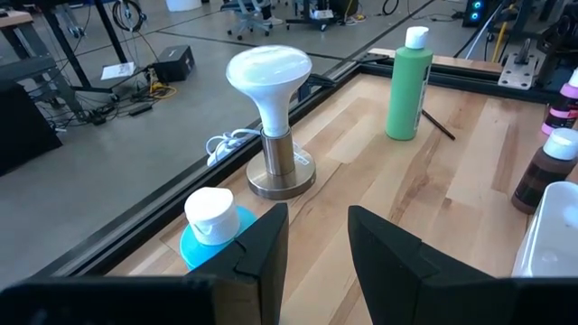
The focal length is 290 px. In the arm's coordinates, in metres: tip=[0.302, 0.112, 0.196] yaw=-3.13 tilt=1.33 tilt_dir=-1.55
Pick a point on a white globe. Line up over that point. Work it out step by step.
White globe: at (269, 81)
Spot straight below the gripper: below the picture
Gap right in the picture ~ -0.034 m
Gap up in the picture ~ 0.210 m
Picture right, in the arm's axes = (cos(yaw), sin(yaw)) = (cos(-3.13), sin(-3.13)) = (-1.000, -0.012)
Picture up, in the arm's axes = (-sin(yaw), cos(yaw)) = (0.012, -1.000)
Move = gap right * picture right + gap up * picture up = -0.034 * (-1.000, -0.012) + 0.210 * (0.012, -1.000) = (0.037, -0.210) m
New position = tip + move = (0.302, 0.112) + (0.037, -0.210) = (0.339, -0.098) m
Distance to move = sqrt(0.037**2 + (-0.210)**2) = 0.213 m
Lined up before the move (within 0.02 m)? 0.213 >= 0.02, so no
